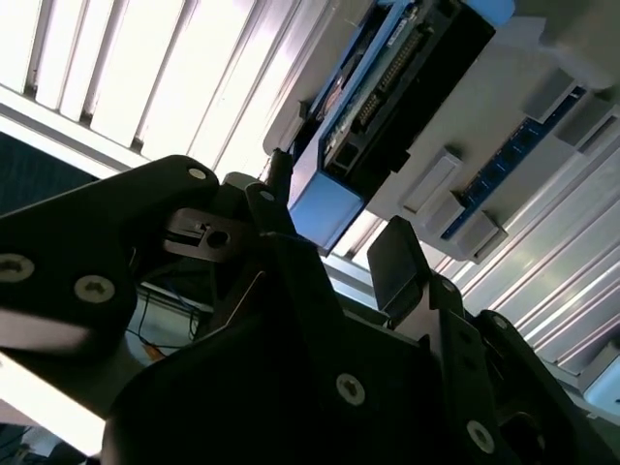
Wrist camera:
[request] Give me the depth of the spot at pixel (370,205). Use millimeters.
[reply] Approximately 313 mm.
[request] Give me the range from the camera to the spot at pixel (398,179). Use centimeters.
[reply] Approximately 29.8 cm.
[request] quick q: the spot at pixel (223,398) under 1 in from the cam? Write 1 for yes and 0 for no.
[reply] 0
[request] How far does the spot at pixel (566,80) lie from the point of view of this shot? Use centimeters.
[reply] Approximately 24.7 cm.
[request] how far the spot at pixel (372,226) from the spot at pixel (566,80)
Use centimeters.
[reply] Approximately 16.9 cm.
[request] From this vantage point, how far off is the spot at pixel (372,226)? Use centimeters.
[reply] Approximately 33.2 cm.
